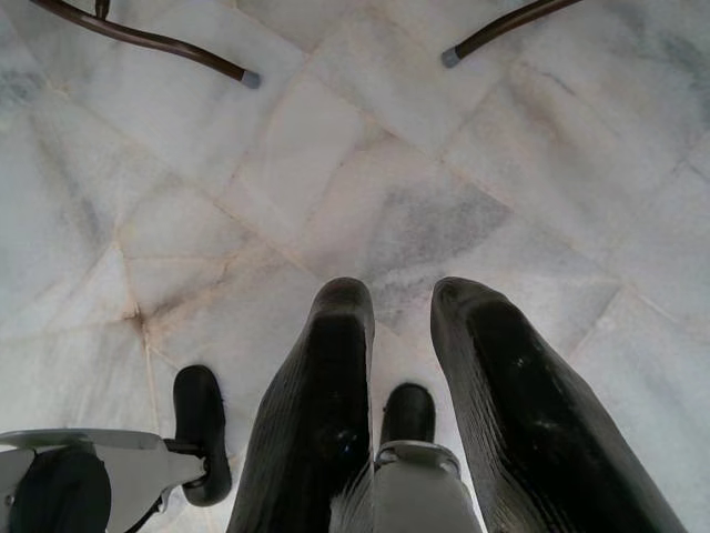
Is the surface at (22, 500) at less than 20 cm from the camera? Return a boolean.
False
Can you tell if the marble floor @ (366, 167) is more than 150 cm away from the camera? Return a boolean.
False
How much distance separates the camera from the surface at (222, 166)?
73 cm.
Please tell me the depth of the surface at (627, 214) as seen from the camera.
65 cm.
What depth does the camera see the surface at (23, 420) at?
71 cm.
